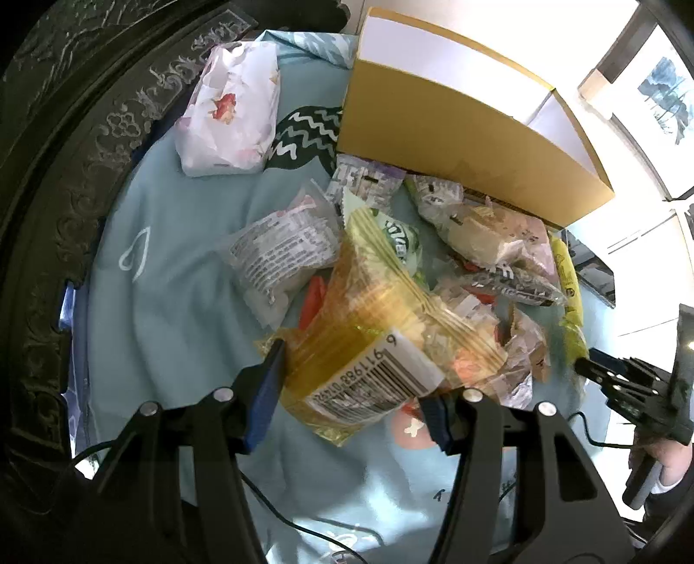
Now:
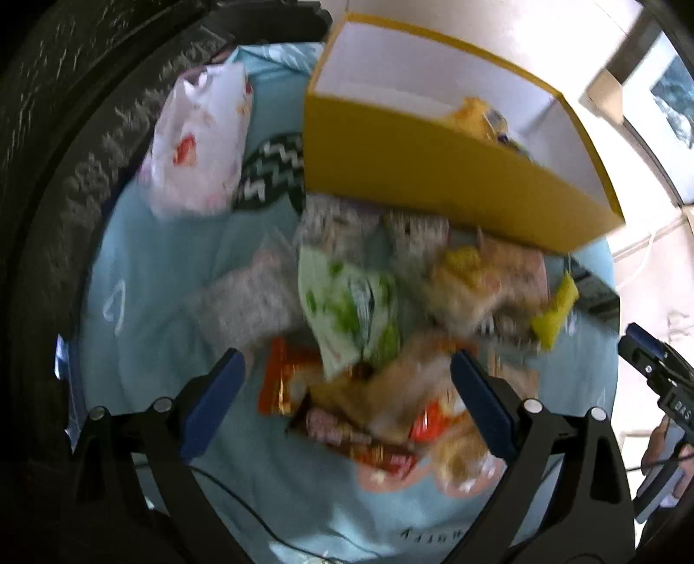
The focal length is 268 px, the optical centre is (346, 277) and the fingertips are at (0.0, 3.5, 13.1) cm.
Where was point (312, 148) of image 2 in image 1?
[353, 107]
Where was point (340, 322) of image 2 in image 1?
[380, 257]
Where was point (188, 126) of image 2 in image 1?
[230, 85]
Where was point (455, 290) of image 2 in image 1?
[482, 230]
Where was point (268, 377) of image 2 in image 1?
[304, 317]
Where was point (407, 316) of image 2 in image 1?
[434, 264]
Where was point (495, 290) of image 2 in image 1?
[512, 239]
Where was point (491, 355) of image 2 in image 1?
[508, 305]
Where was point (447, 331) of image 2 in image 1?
[469, 279]
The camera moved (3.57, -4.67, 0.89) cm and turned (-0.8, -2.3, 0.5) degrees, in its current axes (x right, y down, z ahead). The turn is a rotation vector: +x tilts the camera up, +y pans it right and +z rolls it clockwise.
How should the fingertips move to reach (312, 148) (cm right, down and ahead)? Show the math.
Match in image 1: (353, 107)
Lens distortion: too large to triangulate
Depth by eye ≈ 17.6 cm
Right of the camera ≈ -2.5 cm
Down from the camera ≈ -9.3 cm
Offset = (right, down, depth) − fingertips = (-2.5, -9.3, 17.6) − (0.0, 3.5, 13.1) = (-2.5, -12.8, 4.5) cm
If I closed now, would that point be between the fingertips? no
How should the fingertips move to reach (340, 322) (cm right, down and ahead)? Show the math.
Match in image 1: (380, 257)
Lens distortion: small
Without the rotation = (380, 257) rotated by (0.8, 2.3, -0.5) degrees = (391, 253)
Disparity in y = 253 − 322 = -69 px
Pixels from centre = 253 − 277 = -24 px
Depth = (focal length × move down − pixels from centre × move ahead) / disparity = (268 × (-4.67) − (-24) × 0.89) / (-69) = (-1251.56 − (-21.36)) / (-69) = -1230.2 / (-69) = 17.8 cm
Right of the camera = (x − centre x) × depth / focal length = (340 − 346) × 17.8 / 268 = -0.4 cm
Down from the camera = (y − centre y) × depth / focal length = (322 − 277) × 17.8 / 268 = 3.0 cm
Offset = (right, down, depth) − fingertips = (-0.4, 3.0, 17.8) − (0.0, 3.5, 13.1) = (-0.4, -0.5, 4.7) cm
If I closed now, would that point be between the fingertips? no
